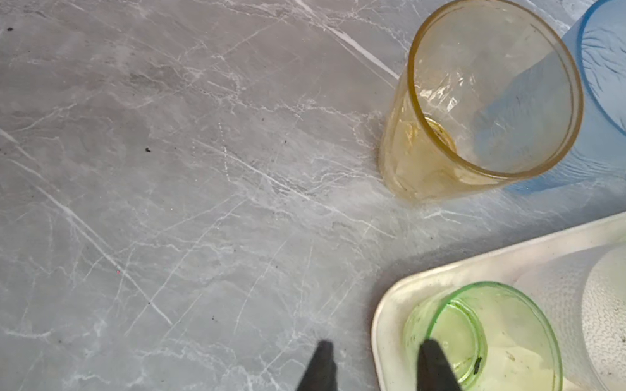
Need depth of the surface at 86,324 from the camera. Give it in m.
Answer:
The z-distance from the camera to the surface at 86,324 is 0.292 m.
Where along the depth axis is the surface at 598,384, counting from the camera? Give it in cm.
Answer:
Along the camera's viewing axis, the surface at 598,384 is 19.7 cm out.
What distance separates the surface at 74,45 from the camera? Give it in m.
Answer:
The surface at 74,45 sits 0.319 m from the camera.
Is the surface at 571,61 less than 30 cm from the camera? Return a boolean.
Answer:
True
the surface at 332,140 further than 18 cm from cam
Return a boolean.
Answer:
True
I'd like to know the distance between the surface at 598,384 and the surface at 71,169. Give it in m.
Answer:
The segment joining the surface at 598,384 and the surface at 71,169 has a length of 0.324 m.
